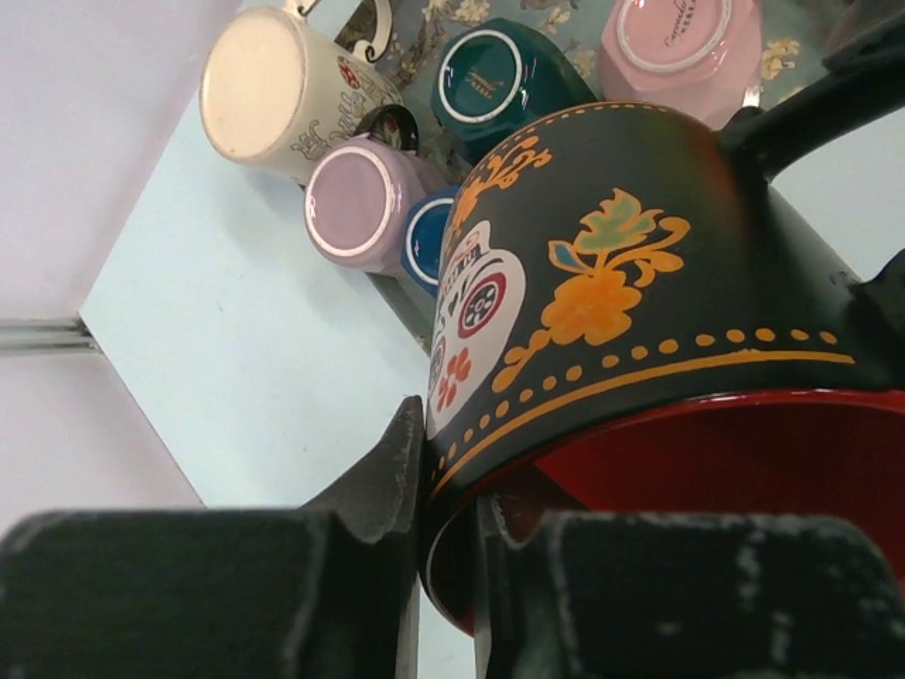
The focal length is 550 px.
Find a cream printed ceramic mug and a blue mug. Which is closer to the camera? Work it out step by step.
Cream printed ceramic mug: pixel (287, 95), depth ≈ 34.5 cm
Blue mug: pixel (429, 215), depth ≈ 29.9 cm
Depths: 29.9 < 34.5
Answer: blue mug
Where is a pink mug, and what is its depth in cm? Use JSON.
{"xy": [365, 184], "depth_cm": 35.0}
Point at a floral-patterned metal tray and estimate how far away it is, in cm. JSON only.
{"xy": [796, 24], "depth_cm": 31.7}
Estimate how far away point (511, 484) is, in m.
0.088
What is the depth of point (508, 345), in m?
0.099
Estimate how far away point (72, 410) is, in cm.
60.0
